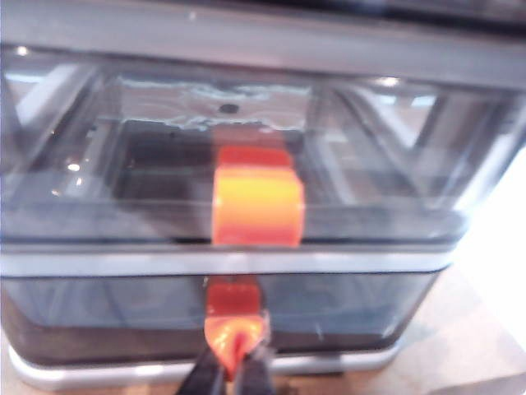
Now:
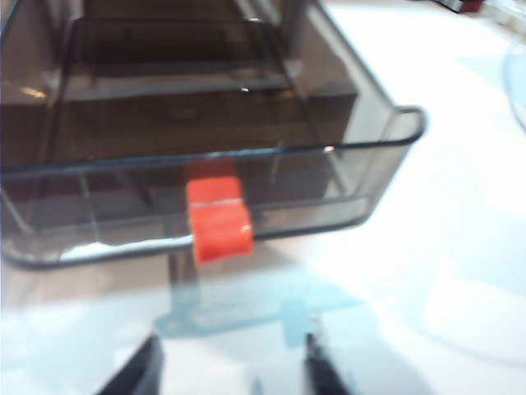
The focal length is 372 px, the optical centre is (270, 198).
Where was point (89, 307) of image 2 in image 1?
out of view
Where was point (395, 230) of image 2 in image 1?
out of view
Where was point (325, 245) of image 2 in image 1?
out of view
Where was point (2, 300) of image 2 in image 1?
out of view
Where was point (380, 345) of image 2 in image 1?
out of view
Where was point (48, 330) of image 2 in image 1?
out of view
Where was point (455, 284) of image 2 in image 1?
out of view
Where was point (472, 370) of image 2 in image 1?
out of view
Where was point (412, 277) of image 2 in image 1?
out of view
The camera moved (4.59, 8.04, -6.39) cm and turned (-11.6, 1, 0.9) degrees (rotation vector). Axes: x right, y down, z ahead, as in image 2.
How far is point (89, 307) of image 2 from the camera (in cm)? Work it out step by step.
Match in image 1: out of view, so can't triangulate
Depth by eye ≈ 20.8 cm
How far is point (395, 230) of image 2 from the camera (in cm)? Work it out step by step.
Match in image 1: out of view, so can't triangulate
Depth by eye ≈ 28.1 cm
